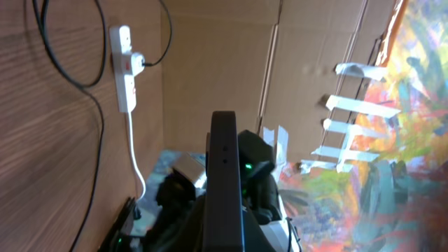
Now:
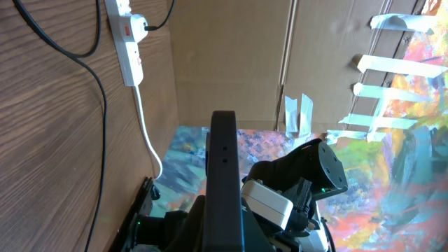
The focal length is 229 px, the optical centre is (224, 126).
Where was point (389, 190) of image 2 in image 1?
[358, 219]
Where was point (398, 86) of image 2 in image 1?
[361, 123]
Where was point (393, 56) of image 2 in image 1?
[355, 98]
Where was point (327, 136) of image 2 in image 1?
[301, 166]
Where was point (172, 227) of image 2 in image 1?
[152, 243]
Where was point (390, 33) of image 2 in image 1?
[351, 78]
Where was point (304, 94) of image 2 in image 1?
[280, 126]
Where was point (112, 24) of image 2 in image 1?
[114, 60]
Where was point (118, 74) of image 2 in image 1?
[115, 101]
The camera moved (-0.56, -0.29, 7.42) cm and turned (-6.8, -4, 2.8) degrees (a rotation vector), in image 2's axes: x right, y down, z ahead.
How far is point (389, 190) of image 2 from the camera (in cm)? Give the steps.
Match in image 1: (358, 219)
Lens distortion: small
Corrected for the turn = (358, 219) rotated by (6.8, 4, -2.8) degrees = (378, 185)
Parallax in x = 378 − 389 = -11 px
Pixels from centre = 378 − 224 = 154 px
Depth = (focal length × move right − pixels from centre × move ahead) ÷ parallax = (229 × (-0.56) − 154 × 7.42) ÷ (-11) = (-128.24 − 1142.68) ÷ (-11) = -1270.92 ÷ (-11) = 115.5 cm
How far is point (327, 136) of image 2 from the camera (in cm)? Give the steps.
Match in image 1: (301, 166)
Lens distortion: small
Corrected for the turn = (301, 166) rotated by (6.8, 4, -2.8) degrees = (319, 135)
Parallax in x = 319 − 327 = -8 px, too small to triangulate
Depth by eye ≈ 102.2 cm
